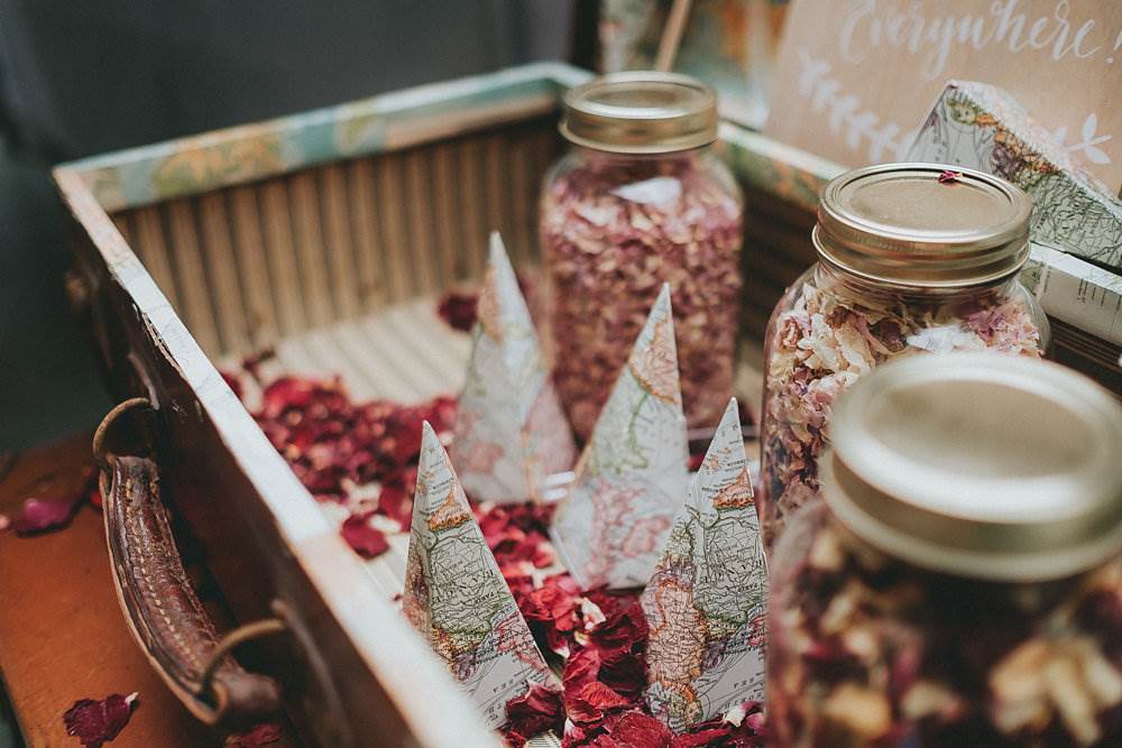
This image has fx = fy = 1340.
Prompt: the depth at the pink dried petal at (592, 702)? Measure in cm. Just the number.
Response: 50.7

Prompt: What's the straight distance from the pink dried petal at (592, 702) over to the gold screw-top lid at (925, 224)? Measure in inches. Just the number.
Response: 8.4

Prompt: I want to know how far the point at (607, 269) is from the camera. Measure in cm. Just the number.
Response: 62.0

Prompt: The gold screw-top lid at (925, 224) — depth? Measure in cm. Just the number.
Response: 46.1

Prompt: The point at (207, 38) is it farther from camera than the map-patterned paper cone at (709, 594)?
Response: yes

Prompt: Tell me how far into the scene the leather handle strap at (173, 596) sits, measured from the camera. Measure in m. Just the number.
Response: 0.487

